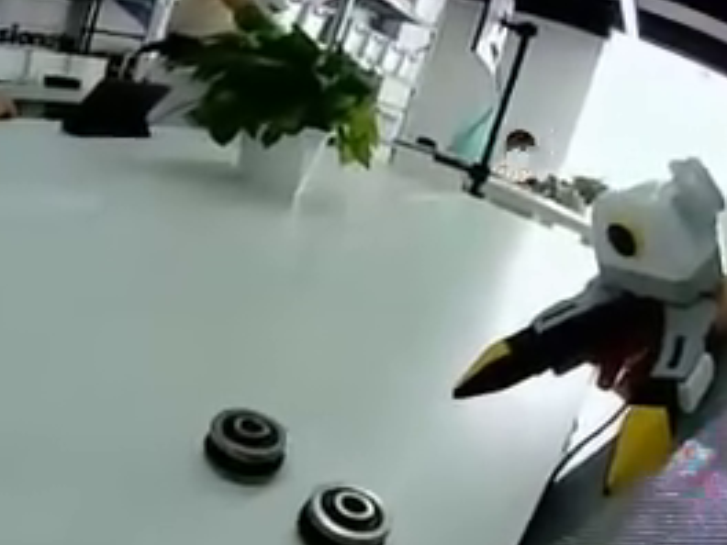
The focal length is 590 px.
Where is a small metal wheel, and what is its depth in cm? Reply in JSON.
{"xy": [340, 524], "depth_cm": 26.4}
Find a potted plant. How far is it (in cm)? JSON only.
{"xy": [293, 97], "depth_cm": 86.1}
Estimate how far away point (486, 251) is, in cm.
109.6
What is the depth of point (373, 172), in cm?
176.8
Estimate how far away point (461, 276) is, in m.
0.853
